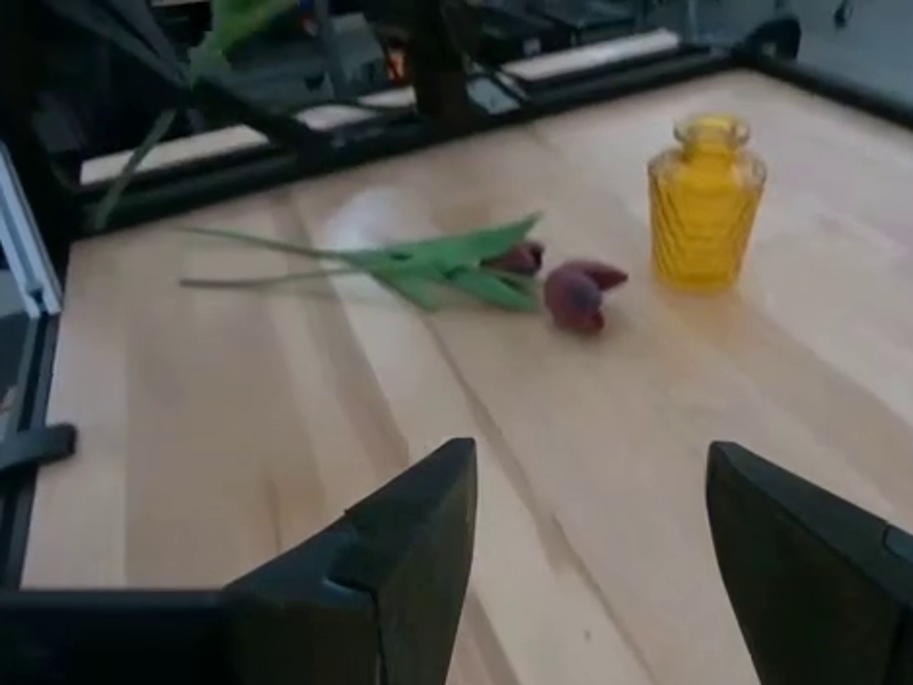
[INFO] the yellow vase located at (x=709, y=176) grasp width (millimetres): 66
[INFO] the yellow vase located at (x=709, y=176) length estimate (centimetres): 11.0
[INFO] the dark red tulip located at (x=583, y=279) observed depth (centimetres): 38.4
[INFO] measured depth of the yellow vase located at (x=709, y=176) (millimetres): 378
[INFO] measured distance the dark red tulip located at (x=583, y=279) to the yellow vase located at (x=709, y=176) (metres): 0.098
